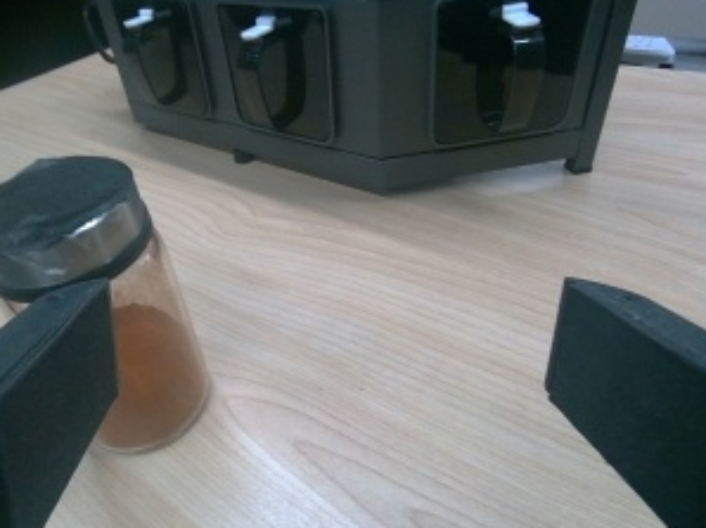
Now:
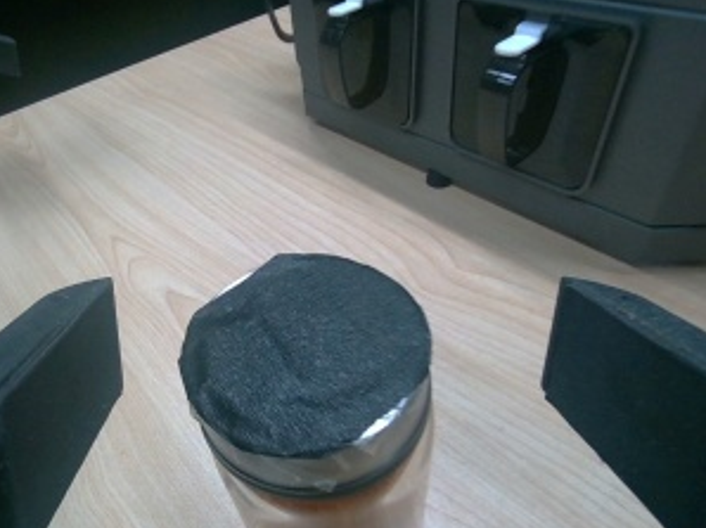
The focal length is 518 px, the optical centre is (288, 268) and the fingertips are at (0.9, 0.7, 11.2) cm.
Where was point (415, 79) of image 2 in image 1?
[205, 75]
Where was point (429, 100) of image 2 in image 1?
[220, 91]
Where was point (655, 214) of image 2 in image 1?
[379, 149]
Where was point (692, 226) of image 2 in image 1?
[405, 155]
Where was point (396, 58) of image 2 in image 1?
[188, 61]
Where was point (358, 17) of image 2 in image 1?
[151, 28]
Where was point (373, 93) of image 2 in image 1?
[178, 92]
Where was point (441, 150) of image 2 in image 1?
[236, 129]
